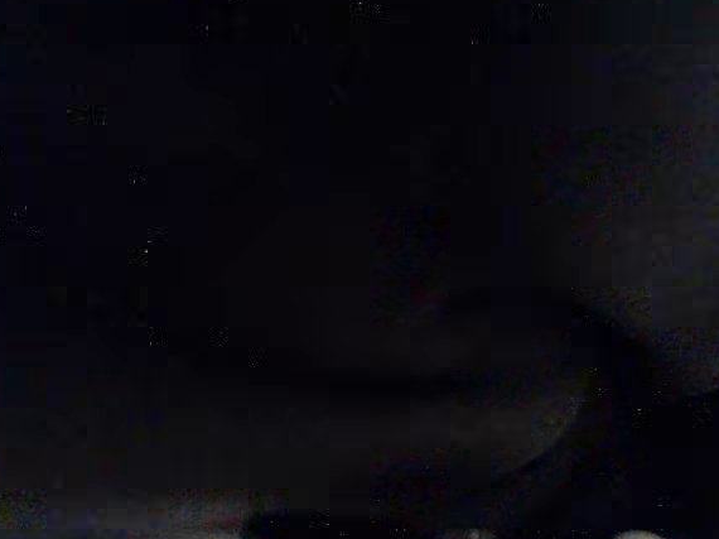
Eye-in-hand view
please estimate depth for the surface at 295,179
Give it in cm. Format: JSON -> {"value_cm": 10.0}
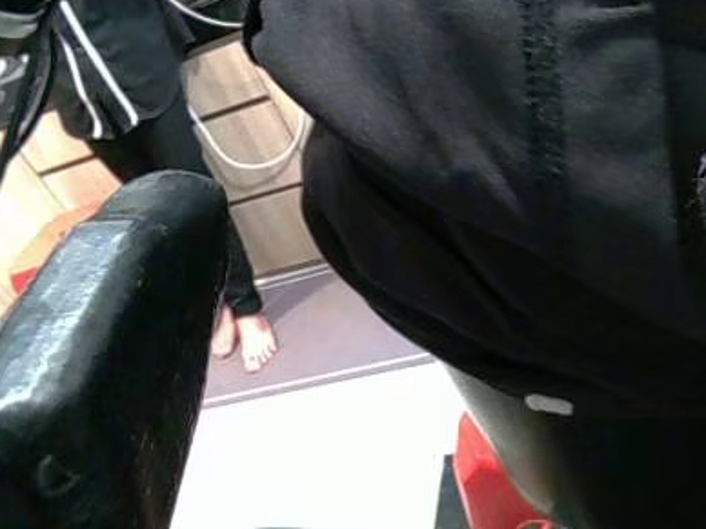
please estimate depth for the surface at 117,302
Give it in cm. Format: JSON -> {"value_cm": 6.6}
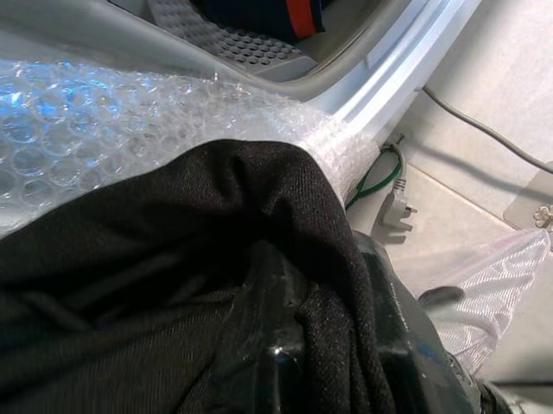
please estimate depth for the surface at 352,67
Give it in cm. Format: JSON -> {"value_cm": 26.3}
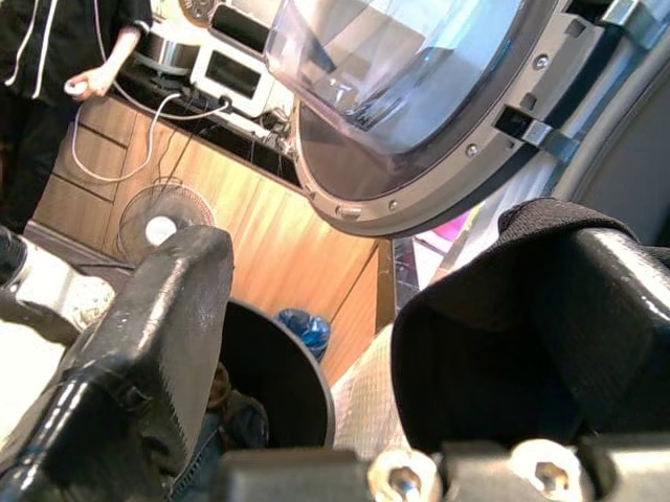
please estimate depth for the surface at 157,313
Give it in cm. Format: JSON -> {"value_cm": 6.2}
